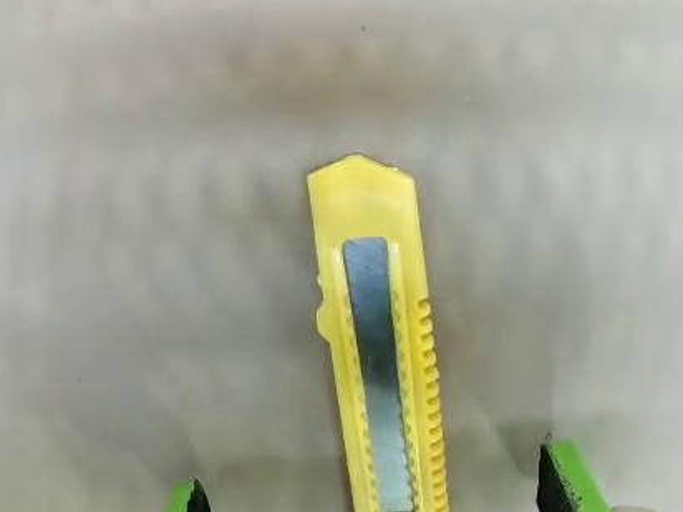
(1) Compute the depth of pixel [473, 68] in camera coordinates.
Options: 1.12 m | 0.12 m | 0.54 m | 0.26 m
Solution: 0.12 m
(2) Compute the depth of pixel [536, 496] in camera coordinates.
Options: 0.30 m | 0.15 m
Solution: 0.15 m
(3) Compute the depth of the yellow-and-black utility knife at pixel [383, 410] in camera coordinates.
Options: 0.27 m | 0.13 m | 0.07 m | 0.54 m
Solution: 0.13 m
(4) Compute the depth of pixel [450, 335] in camera coordinates.
Options: 0.14 m | 0.39 m | 0.08 m | 0.23 m
Solution: 0.14 m
